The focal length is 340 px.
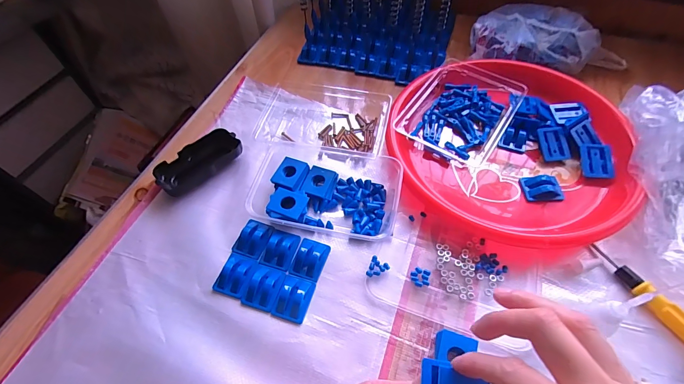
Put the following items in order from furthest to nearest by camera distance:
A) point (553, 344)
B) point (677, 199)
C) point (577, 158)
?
1. point (577, 158)
2. point (677, 199)
3. point (553, 344)

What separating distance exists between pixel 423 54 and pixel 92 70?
1043 mm

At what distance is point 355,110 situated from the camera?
0.511m

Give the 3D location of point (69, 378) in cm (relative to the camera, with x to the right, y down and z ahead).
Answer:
(-25.3, 17.4, 31.4)

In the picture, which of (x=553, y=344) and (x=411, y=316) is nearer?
(x=553, y=344)

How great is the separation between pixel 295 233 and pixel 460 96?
0.311 m

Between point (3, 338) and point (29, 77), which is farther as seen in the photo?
point (29, 77)

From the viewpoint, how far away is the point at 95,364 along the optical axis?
0.319 m

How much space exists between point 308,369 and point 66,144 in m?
1.113

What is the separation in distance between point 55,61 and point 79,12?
0.152m

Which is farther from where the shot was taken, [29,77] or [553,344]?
[29,77]

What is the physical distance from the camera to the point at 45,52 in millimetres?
894

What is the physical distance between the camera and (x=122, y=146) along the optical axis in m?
1.039

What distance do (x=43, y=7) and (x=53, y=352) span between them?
95.2 centimetres

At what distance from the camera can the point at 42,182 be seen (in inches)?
39.65

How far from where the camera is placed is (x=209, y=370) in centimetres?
31.4

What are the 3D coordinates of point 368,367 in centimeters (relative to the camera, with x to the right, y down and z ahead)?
(2.5, 16.2, 31.2)

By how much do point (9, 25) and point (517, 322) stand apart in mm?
1176

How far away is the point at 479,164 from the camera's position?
434 millimetres

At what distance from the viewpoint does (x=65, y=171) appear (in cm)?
105.5

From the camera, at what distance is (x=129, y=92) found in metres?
1.093

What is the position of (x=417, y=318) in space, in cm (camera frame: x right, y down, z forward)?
(7.5, 12.6, 33.5)

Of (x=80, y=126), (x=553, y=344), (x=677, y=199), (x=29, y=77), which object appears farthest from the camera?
(x=80, y=126)
